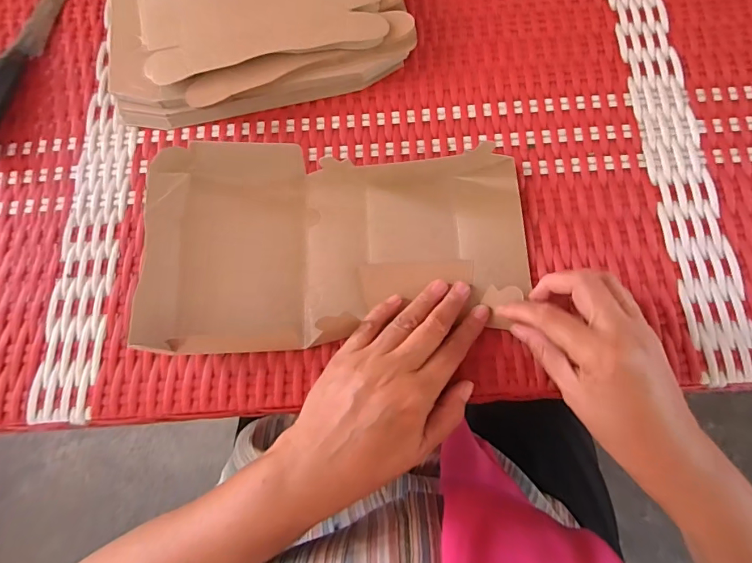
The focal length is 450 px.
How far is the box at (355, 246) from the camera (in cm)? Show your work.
Edge pixels: (142, 256), (529, 256)
Real size ≈ 28.9 cm
Size in pixels = 529 - 142 = 387 px
Distance from the camera = focal length * real size / size in pixels = 450 * 28.9 / 387 = 33.6 cm
